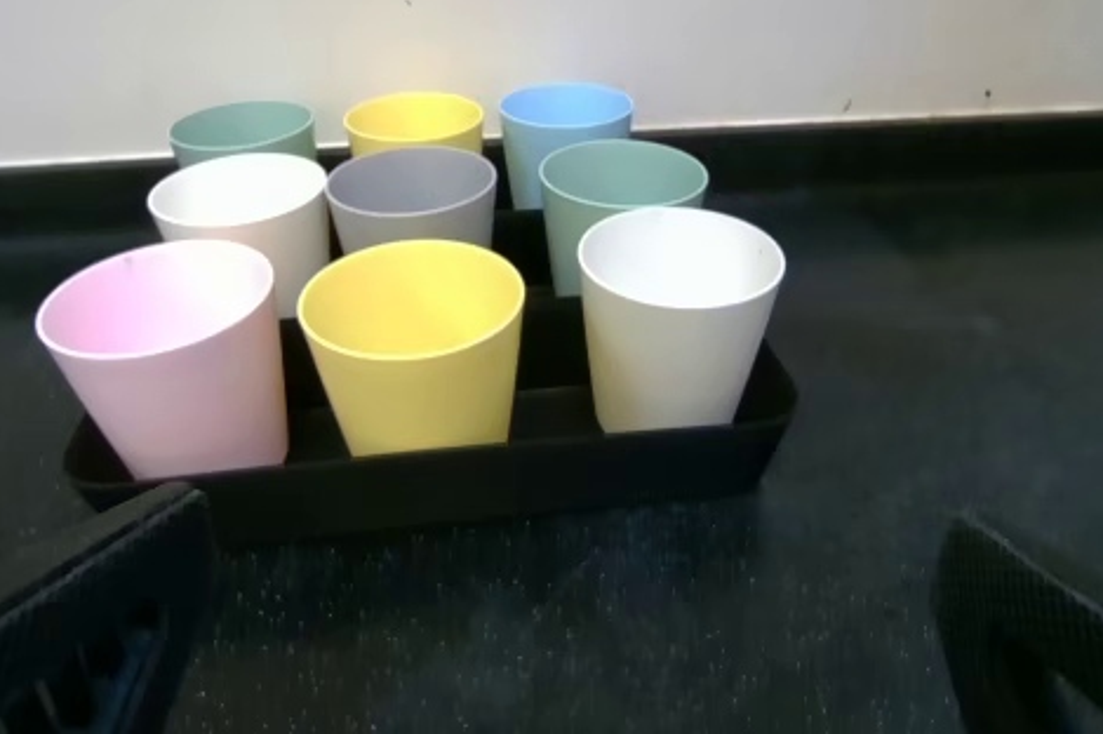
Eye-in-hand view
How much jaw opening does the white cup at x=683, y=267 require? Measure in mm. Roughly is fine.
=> 63 millimetres
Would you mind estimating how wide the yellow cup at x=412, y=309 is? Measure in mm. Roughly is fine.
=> 66 millimetres
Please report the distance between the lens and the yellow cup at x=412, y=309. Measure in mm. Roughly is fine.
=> 300 millimetres
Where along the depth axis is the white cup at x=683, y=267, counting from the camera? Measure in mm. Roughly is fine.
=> 306 millimetres
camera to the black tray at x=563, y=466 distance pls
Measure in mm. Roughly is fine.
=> 270 millimetres
